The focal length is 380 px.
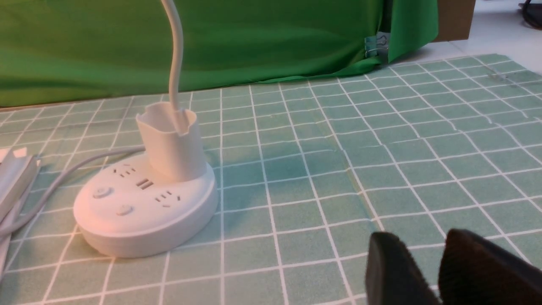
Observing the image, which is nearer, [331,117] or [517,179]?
[517,179]

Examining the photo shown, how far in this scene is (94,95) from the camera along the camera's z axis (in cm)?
62.9

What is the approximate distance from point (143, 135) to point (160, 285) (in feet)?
0.484

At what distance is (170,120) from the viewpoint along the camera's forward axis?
38.6cm

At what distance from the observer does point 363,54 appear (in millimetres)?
625

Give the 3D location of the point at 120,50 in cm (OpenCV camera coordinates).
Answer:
(-23.6, -16.8, 60.8)

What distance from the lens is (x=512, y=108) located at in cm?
50.2

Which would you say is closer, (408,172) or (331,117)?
(408,172)

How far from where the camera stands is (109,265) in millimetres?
329

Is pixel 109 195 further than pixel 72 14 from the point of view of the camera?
No

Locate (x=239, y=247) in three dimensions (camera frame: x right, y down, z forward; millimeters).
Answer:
(-28, 80, 337)

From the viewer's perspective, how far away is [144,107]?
1.935 feet

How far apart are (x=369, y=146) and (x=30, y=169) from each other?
389 millimetres

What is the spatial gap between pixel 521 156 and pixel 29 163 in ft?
1.771

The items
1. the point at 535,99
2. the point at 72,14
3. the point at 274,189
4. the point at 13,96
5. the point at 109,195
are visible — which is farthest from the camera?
the point at 13,96

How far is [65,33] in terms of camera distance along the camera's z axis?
23.14 inches

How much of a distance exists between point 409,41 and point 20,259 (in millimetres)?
609

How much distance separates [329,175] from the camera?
0.413 meters

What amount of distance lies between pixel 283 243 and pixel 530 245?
203 mm

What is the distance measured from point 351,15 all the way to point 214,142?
0.301 metres

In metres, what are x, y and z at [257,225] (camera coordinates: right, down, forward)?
(-0.012, 0.064, 0.357)

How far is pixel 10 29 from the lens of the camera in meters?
0.580

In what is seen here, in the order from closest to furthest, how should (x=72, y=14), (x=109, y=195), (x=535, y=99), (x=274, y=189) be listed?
(x=109, y=195), (x=274, y=189), (x=535, y=99), (x=72, y=14)
